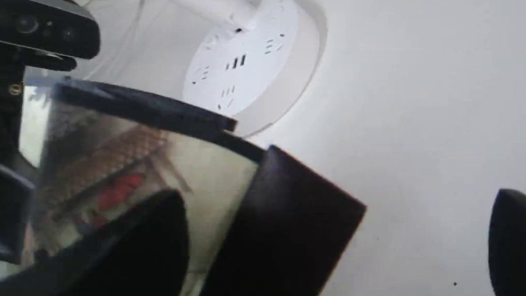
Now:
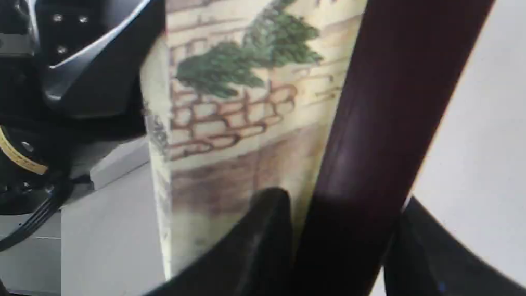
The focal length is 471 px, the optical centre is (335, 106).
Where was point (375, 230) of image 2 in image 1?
moved
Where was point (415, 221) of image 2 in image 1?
on the gripper
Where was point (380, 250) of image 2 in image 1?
on the gripper
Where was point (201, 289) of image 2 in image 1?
on the gripper
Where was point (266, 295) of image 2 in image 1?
on the gripper
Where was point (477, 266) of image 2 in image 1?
on the gripper
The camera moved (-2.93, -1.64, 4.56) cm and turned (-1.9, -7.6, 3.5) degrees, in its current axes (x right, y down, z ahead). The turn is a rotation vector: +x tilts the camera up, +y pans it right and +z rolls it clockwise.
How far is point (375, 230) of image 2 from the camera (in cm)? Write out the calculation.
In image 1: it moved, so can't triangulate
Depth ≈ 9.8 cm
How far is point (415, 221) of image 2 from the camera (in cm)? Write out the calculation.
In image 1: it moves with the camera, so can't triangulate
Depth ≈ 9.5 cm
